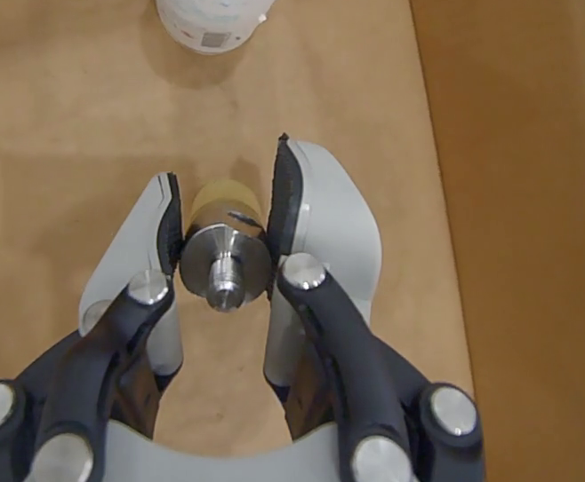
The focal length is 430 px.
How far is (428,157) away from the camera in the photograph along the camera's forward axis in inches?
7.10

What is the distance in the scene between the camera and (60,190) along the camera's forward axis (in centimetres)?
14.7

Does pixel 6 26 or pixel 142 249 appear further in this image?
pixel 6 26

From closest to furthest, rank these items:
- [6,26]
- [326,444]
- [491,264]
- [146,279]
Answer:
1. [326,444]
2. [146,279]
3. [6,26]
4. [491,264]

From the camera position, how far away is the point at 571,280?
0.144 meters

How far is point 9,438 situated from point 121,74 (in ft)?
0.400

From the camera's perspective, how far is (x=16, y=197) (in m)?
0.144

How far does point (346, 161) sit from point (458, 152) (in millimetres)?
44

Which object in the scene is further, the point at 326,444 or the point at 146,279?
the point at 146,279

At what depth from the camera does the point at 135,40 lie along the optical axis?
142 mm

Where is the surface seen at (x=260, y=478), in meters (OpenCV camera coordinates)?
(-0.005, 0.032, 0.062)

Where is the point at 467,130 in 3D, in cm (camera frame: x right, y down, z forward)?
(6.5, -4.1, 16.1)

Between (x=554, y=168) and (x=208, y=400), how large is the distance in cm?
15.0

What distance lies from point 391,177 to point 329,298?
4.05 inches

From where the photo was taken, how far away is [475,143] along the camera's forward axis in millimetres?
161

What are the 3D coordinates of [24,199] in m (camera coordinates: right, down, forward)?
(-0.099, -0.014, 0.145)

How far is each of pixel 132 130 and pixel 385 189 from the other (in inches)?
4.07

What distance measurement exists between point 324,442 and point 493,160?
0.125 metres

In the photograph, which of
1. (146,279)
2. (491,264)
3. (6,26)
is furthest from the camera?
(491,264)

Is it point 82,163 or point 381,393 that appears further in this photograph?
point 82,163

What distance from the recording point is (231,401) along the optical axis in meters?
0.181

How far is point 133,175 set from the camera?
0.501ft

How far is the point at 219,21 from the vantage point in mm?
108
